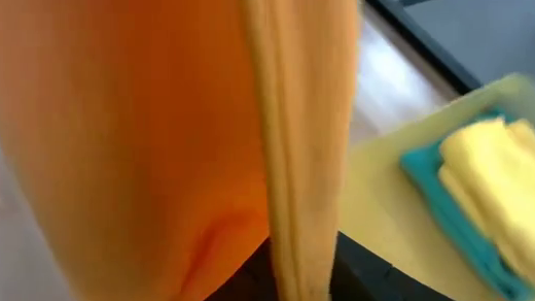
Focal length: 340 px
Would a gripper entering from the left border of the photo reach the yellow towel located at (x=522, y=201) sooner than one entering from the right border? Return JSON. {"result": "no"}
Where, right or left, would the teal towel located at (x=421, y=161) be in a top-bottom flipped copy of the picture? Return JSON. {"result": "right"}
